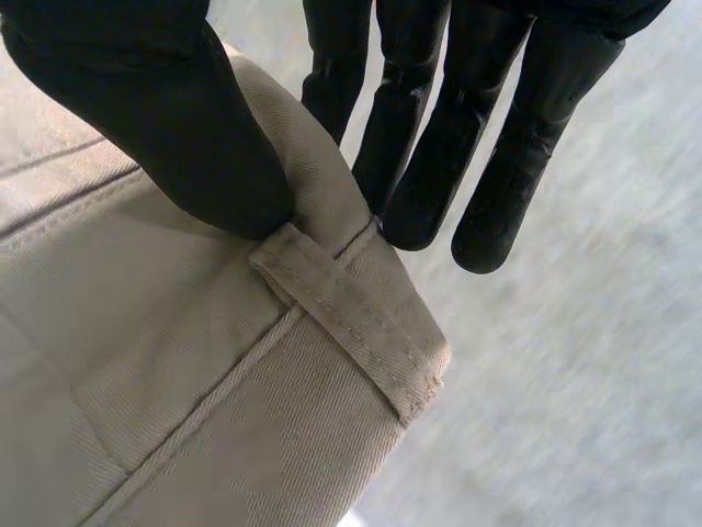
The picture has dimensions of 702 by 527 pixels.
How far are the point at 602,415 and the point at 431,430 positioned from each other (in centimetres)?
22.4

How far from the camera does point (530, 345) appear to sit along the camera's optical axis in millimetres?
591

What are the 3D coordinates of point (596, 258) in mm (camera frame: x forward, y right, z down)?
(579, 336, -2)

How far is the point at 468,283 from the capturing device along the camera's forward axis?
24.63 inches

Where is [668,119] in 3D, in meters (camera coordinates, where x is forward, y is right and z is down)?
(0.573, 0.431, -0.189)

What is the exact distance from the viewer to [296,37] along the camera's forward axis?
76.7 cm

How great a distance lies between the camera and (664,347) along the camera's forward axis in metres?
0.544

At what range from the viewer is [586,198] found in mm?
592

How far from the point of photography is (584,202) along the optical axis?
592mm

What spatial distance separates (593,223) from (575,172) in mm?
75

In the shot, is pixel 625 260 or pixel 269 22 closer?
pixel 625 260

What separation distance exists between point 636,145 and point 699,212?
11.6 centimetres

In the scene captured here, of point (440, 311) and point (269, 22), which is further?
point (269, 22)

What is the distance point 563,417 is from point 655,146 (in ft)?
1.257

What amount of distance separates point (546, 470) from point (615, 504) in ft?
0.278

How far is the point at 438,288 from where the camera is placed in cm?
63.8

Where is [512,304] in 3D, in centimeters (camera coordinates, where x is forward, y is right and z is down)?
(60.4, 23.2, 6.3)

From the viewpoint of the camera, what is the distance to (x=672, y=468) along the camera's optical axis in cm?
52.7

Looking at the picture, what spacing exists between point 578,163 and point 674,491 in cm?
43.2

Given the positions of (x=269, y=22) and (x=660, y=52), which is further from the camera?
(x=269, y=22)

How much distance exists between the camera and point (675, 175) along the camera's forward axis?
0.563m
